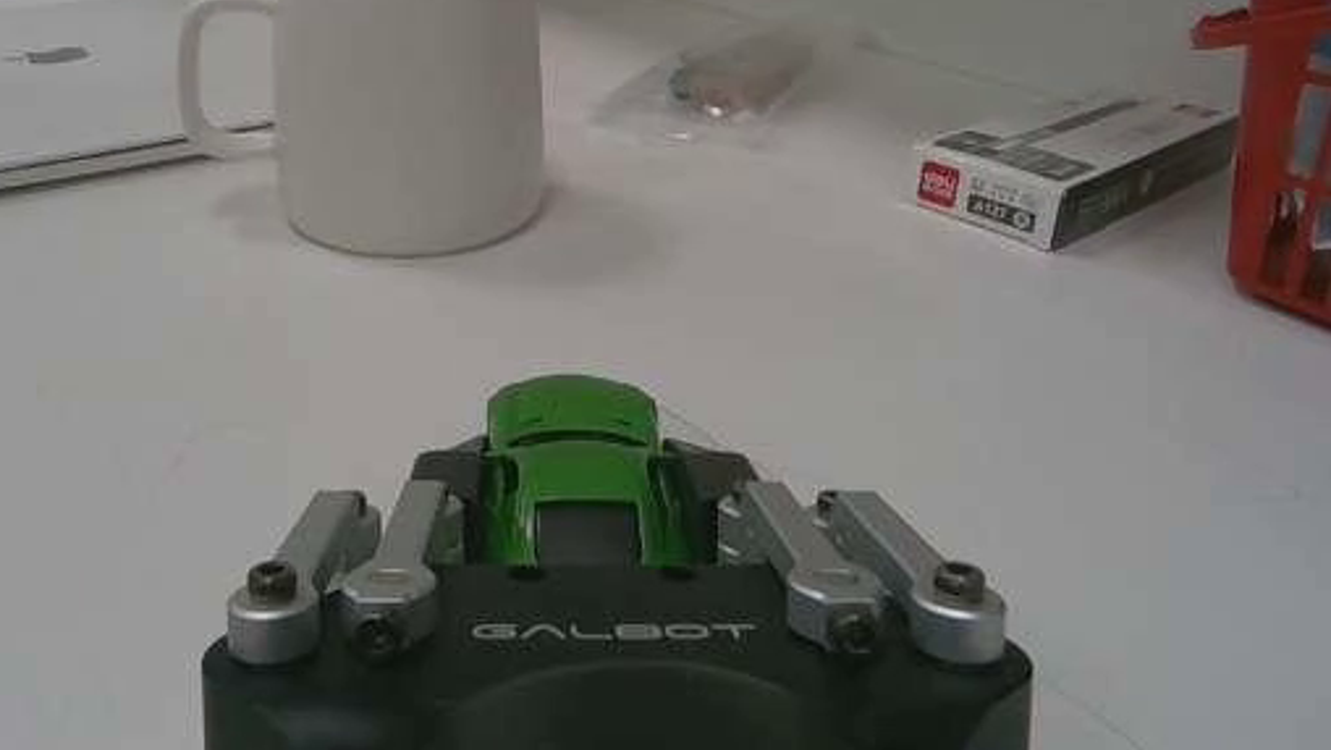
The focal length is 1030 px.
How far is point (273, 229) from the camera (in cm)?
35.3
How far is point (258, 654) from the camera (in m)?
0.12
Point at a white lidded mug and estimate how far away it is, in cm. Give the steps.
Pixel: (412, 87)
Opposite edges: (179, 91), (538, 83)
Size in pixels = sqrt((538 - 179)^2 + (91 - 83)^2) = 359 px
Real size: about 11.8 cm
Distance from the camera = focal length * real size / size in pixels = 1030 * 11.8 / 359 = 33.9 cm
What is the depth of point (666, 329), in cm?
29.3
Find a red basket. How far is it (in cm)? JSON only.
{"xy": [1313, 106], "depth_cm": 27.4}
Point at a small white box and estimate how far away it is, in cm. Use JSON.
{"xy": [1070, 161], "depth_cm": 35.8}
